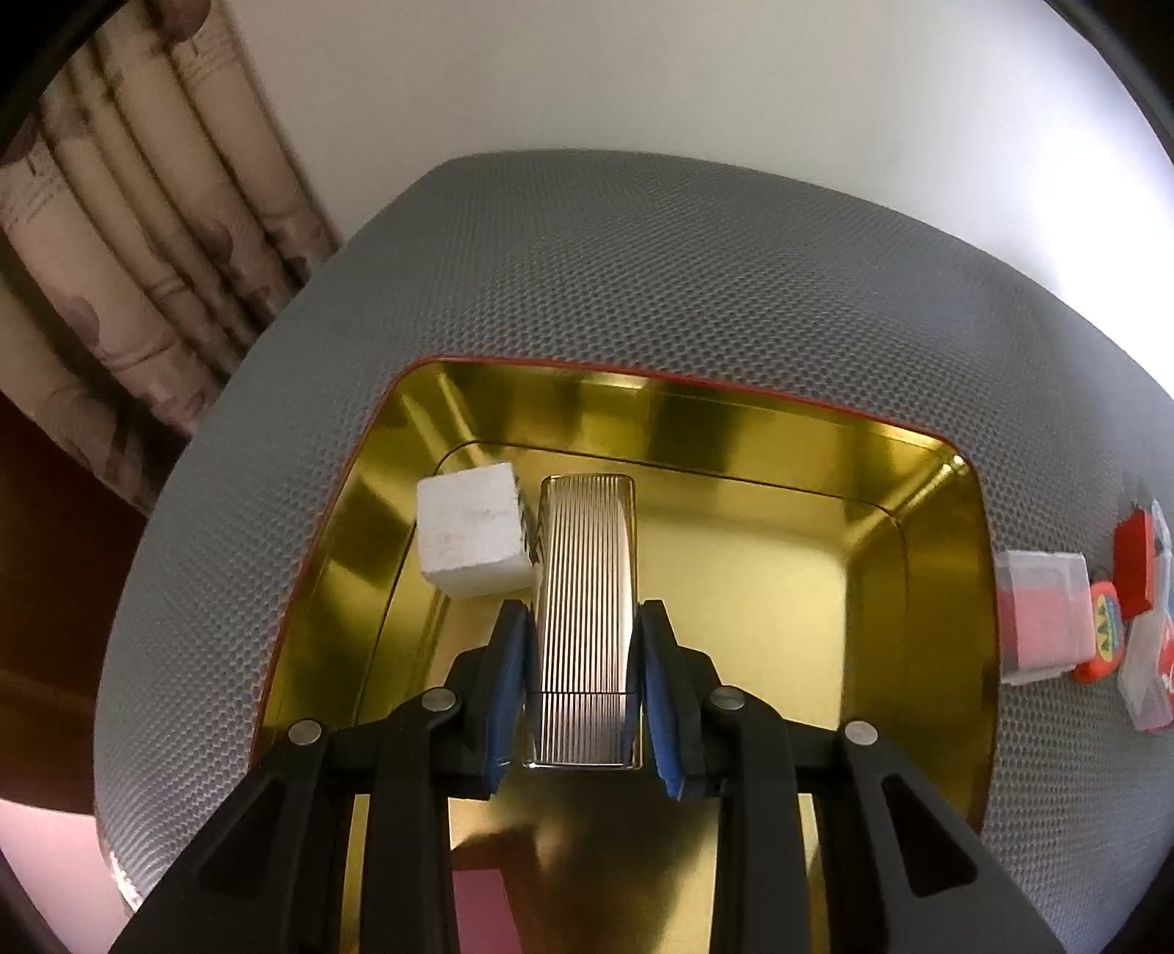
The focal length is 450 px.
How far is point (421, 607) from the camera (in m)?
0.149
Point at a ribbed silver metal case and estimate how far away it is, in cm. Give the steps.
Position in the image: (585, 587)
Opposite edges: (535, 620), (635, 622)
Size in pixels = sqrt((635 - 535)^2 + (622 - 620)^2) = 100 px
True size: about 2.6 cm
Distance from the camera = focal length * true size / size in pixels = 450 * 2.6 / 100 = 11.7 cm
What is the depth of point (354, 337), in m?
0.228
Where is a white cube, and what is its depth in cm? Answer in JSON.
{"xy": [469, 541], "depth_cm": 12.6}
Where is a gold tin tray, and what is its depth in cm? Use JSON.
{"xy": [932, 557], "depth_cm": 11.0}
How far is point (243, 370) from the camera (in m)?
0.234
